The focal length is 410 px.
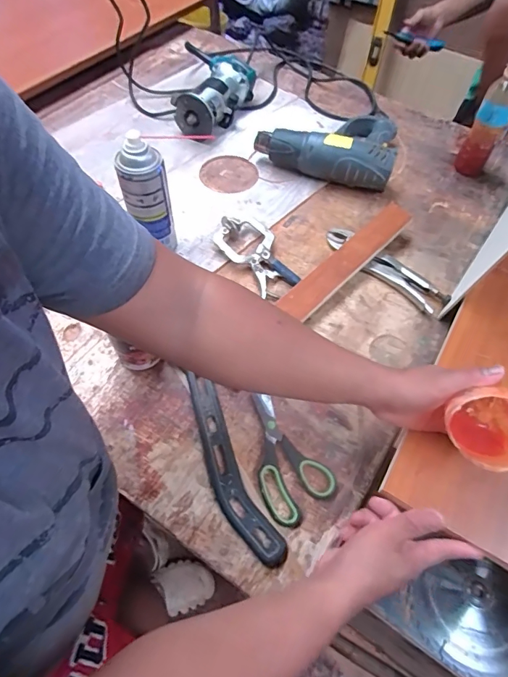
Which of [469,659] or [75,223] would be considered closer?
[75,223]

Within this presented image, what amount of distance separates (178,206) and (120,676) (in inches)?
25.23

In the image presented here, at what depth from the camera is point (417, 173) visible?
32.06 inches

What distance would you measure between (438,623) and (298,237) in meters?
0.686

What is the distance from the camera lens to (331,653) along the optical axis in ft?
3.622

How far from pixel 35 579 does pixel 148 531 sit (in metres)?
0.878

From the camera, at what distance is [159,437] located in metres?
0.521

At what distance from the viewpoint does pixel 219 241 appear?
26.19 inches

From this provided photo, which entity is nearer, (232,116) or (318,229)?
(318,229)

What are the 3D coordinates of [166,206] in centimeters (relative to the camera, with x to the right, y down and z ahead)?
(-12.6, -19.1, 59.9)

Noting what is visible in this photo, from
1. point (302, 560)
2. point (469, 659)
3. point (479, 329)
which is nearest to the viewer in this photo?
point (302, 560)

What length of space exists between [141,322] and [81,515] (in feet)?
0.517

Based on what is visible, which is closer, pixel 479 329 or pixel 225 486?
pixel 225 486

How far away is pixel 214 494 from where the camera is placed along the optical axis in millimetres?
487

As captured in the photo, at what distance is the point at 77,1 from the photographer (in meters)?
1.510

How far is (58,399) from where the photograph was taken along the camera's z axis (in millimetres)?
308

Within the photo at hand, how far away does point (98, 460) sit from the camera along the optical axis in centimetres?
36.2

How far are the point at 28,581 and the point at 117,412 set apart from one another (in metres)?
0.271

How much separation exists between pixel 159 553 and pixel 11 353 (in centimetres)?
96.6

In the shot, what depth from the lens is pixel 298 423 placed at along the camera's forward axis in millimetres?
539

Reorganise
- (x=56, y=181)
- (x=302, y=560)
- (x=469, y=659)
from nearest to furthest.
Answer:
(x=56, y=181), (x=302, y=560), (x=469, y=659)

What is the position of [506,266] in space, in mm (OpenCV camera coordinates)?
(394, -112, 640)

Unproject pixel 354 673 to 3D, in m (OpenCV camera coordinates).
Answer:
(0.266, 0.883, 1.085)
